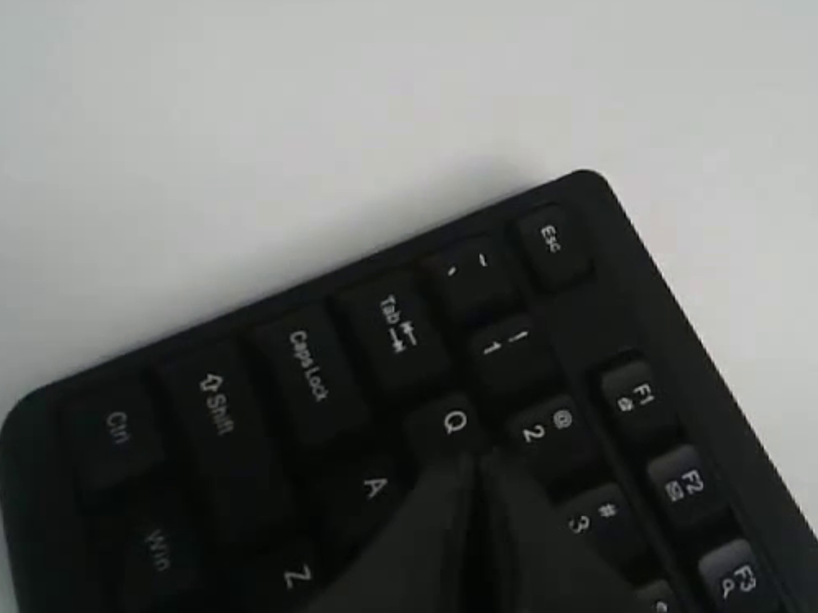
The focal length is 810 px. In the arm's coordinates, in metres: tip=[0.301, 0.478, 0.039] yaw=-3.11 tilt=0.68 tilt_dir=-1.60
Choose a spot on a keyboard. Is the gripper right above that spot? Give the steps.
Keyboard: at (194, 482)
Where the gripper would land: (455, 566)
Gap right in the image ~ -0.051 m
Gap up in the image ~ 0.014 m
Image right, in the arm's axes = (cos(yaw), sin(yaw)) = (cos(-3.11), sin(-3.11)) = (-1.000, -0.032)
Image up, in the arm's axes = (-sin(yaw), cos(yaw)) = (0.032, -1.000)
Move = gap right * image right + gap up * image up = -0.051 * (-1.000, -0.032) + 0.014 * (0.032, -1.000) = (0.051, -0.012) m
Target = tip + move = (0.301, 0.478) + (0.051, -0.012) = (0.352, 0.466) m
Distance to move = sqrt(0.051**2 + (-0.012)**2) = 0.052 m
Lined up (within 0.02 m)? 0.052 >= 0.02, so no
